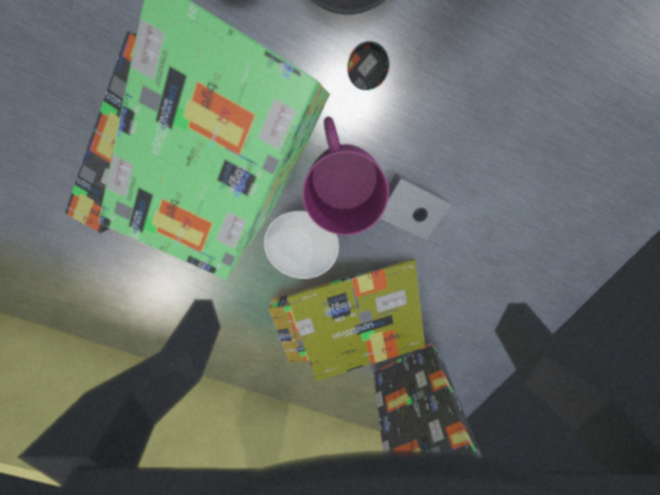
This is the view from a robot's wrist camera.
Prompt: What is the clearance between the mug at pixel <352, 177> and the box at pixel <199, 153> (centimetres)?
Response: 0.5 cm.

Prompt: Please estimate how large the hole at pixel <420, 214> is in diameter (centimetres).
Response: 1.7 cm.

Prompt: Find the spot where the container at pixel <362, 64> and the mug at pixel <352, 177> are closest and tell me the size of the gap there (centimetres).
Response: 3.3 cm.

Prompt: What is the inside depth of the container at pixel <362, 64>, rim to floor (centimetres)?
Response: 2.3 cm.

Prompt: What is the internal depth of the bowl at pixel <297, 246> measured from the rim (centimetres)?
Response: 1.8 cm.

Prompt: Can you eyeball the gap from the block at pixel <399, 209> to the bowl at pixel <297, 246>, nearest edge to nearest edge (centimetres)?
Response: 5.0 cm.

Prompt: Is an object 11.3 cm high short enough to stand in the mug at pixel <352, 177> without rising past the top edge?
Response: No.

